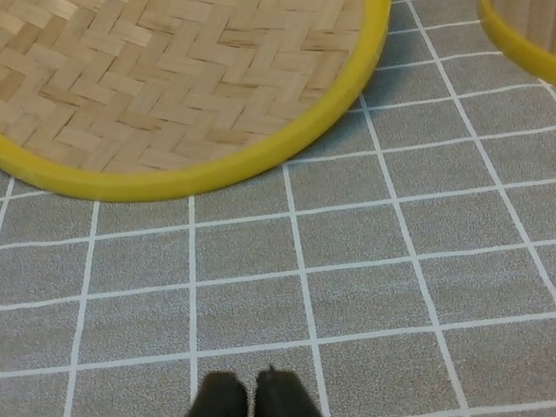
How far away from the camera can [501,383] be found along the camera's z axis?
28.1cm

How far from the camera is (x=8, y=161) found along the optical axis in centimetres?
39.4

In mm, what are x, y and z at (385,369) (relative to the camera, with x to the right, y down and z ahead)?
(40, 60, 289)

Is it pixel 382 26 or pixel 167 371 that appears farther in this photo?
pixel 382 26

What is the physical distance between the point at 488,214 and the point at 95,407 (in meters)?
0.190

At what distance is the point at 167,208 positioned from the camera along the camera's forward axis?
1.224 ft

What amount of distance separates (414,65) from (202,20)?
128 millimetres

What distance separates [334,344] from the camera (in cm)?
30.0

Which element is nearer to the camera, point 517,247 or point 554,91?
point 517,247

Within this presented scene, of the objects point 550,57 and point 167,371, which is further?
point 550,57

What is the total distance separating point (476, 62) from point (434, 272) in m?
0.172

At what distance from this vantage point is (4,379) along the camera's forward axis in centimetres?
29.9

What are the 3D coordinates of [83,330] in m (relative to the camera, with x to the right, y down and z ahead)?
(-0.081, 0.051, 0.315)

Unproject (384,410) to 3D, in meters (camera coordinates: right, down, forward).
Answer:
(0.038, 0.072, 0.275)

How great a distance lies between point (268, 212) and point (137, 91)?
0.406 feet

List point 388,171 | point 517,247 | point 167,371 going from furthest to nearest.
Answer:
point 388,171
point 517,247
point 167,371

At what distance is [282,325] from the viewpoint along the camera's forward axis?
12.17 inches

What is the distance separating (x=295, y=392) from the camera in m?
0.106

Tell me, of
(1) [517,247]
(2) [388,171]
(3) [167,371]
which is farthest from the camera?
(2) [388,171]

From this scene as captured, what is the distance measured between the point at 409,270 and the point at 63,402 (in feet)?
0.494

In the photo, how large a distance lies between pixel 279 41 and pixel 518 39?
13.1 cm

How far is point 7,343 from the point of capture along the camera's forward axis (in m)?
0.313

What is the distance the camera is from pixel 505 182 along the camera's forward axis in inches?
14.43
